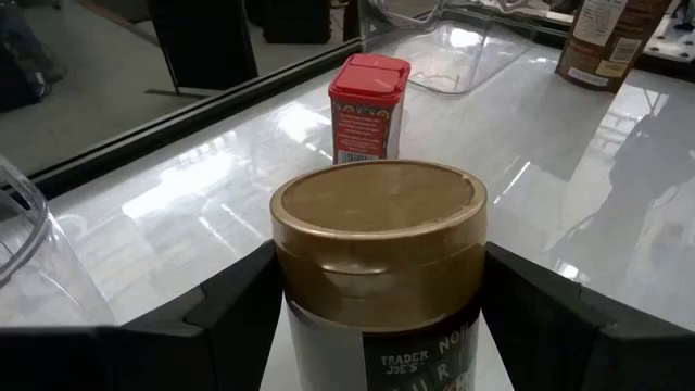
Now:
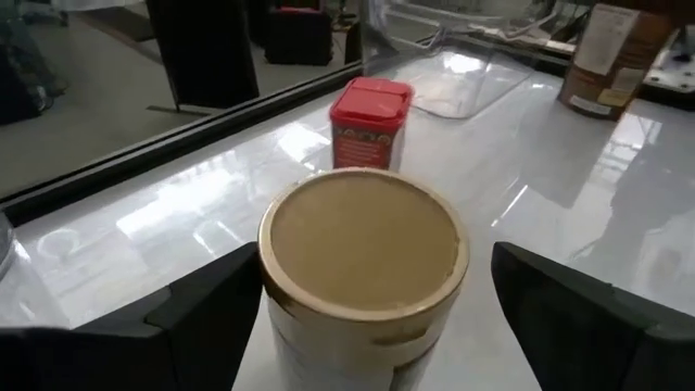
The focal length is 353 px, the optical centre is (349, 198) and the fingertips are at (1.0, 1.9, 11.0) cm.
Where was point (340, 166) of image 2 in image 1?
[341, 143]
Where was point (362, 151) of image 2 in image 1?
[361, 126]
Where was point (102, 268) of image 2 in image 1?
[111, 252]
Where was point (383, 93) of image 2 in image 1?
[381, 69]
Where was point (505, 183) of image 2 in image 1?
[505, 158]
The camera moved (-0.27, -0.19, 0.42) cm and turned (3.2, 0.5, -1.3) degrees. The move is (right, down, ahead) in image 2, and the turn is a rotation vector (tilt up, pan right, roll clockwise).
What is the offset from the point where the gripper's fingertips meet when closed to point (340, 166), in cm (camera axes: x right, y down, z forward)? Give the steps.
In image 1: (341, 143)
Lens distortion: small
With the camera's turn undone = (341, 143) rotated by (-3.2, -0.5, 1.3) degrees = (339, 163)
Disparity in y = 163 - 166 = -3 px, too small to triangulate
Depth by eye ≈ 24.1 cm
Right of the camera = (x - centre x) * depth / focal length = (340 - 349) * 24.1 / 353 = -0.6 cm
Down from the camera = (y - centre y) * depth / focal length = (166 - 198) * 24.1 / 353 = -2.2 cm
Offset = (right, down, depth) - fingertips = (-0.6, -2.2, 24.1) - (1.0, 1.9, 11.0) = (-1.6, -4.1, 13.1) cm
If I closed now, would that point be between the fingertips? no
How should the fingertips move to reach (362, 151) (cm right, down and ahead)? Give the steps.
In image 1: (361, 126)
Lens distortion: small
With the camera's turn undone = (361, 126) rotated by (-3.2, -0.5, 1.3) degrees = (359, 147)
Disparity in y = 147 - 151 = -4 px, too small to triangulate
Depth by eye ≈ 22.7 cm
Right of the camera = (x - centre x) * depth / focal length = (362 - 349) * 22.7 / 353 = 0.8 cm
Down from the camera = (y - centre y) * depth / focal length = (151 - 198) * 22.7 / 353 = -3.0 cm
Offset = (right, down, depth) - fingertips = (0.8, -3.0, 22.7) - (1.0, 1.9, 11.0) = (-0.2, -4.9, 11.7) cm
If I closed now, would that point be between the fingertips? no
